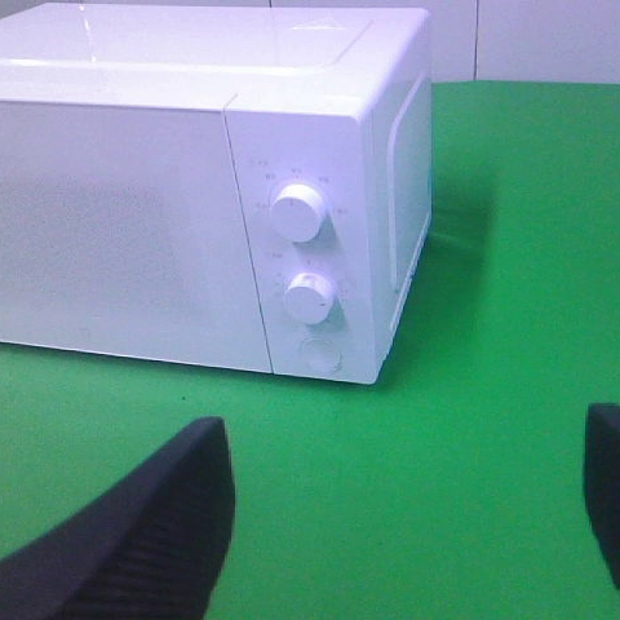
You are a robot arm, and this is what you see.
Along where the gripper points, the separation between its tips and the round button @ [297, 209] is 33 cm.
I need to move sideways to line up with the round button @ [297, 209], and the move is 6 cm left.
